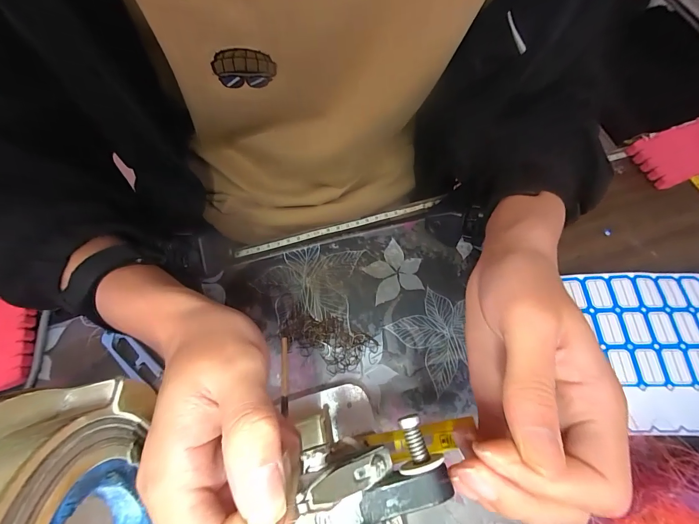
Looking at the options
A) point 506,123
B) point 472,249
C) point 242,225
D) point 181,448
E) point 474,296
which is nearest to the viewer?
point 181,448

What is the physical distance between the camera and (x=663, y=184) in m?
0.333

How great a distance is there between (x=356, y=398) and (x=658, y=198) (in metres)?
0.363

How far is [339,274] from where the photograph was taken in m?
0.309

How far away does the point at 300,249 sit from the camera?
0.318 meters

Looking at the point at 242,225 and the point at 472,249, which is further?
the point at 242,225

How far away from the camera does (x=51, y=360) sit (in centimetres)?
28.3

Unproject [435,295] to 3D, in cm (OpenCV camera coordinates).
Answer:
(7.7, 3.0, 29.7)

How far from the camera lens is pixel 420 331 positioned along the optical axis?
0.286 m

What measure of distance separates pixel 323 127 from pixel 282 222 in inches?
6.32

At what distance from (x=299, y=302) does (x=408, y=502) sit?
19.3 centimetres

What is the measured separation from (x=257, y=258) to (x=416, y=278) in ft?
0.496

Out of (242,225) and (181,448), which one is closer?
(181,448)

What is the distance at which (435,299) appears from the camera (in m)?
0.296

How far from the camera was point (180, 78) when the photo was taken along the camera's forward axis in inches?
10.15

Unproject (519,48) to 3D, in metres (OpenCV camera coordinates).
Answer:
(0.133, -0.168, 0.260)

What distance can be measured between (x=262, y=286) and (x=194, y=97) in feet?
0.562

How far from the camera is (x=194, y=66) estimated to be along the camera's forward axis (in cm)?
24.6

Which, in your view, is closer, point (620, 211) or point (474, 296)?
point (474, 296)

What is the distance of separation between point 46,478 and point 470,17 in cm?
33.7

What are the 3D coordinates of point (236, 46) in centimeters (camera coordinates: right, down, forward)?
(-8.1, -15.4, 23.7)

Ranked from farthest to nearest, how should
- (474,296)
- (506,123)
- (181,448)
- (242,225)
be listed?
(242,225), (506,123), (474,296), (181,448)

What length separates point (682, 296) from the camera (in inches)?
10.61
